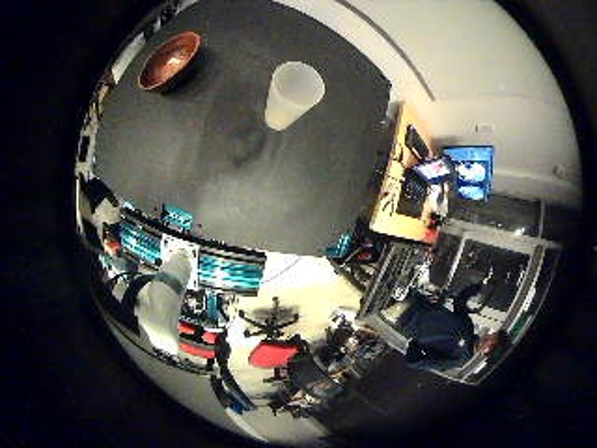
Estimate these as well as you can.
Prompt: which one is more distant the translucent white cup or point (273, 288)
Response: Point (273, 288)

Prompt: camera to point (394, 90) distance pls
Measure in cm. Roughly is fine.
Response: 67 cm

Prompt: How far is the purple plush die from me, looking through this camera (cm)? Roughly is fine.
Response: This image doesn't seem to have a purple plush die in it.

Prompt: What's the range from the camera to point (336, 107) (cm)? Roughly is fine.
Response: 44 cm

